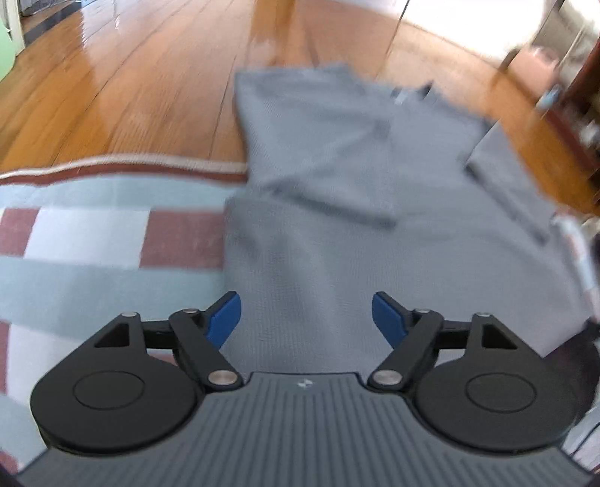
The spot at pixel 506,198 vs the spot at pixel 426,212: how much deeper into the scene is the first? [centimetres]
5.4 cm
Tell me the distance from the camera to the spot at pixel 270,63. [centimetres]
34.5 cm
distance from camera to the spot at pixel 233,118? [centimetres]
26.8 cm
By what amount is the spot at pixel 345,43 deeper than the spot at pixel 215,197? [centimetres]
24.5 cm
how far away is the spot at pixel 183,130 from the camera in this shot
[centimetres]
24.6 cm
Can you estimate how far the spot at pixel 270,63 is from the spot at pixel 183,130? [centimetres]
18.8 cm
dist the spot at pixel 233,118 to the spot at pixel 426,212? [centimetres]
21.6 cm
